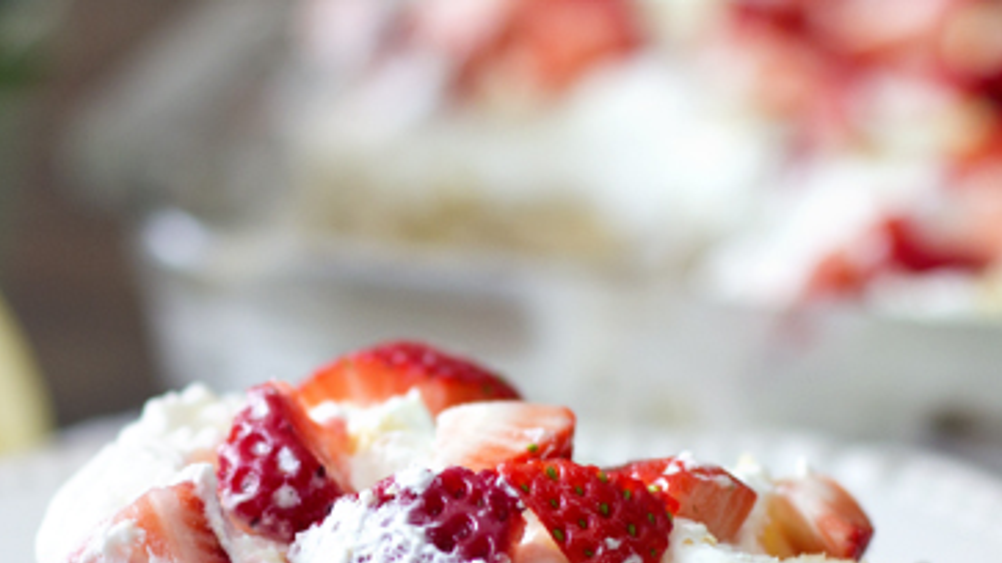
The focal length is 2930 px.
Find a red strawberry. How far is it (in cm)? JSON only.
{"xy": [404, 379], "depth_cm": 28.4}
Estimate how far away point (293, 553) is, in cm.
26.1
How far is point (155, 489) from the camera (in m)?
0.262
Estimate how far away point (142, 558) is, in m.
0.260
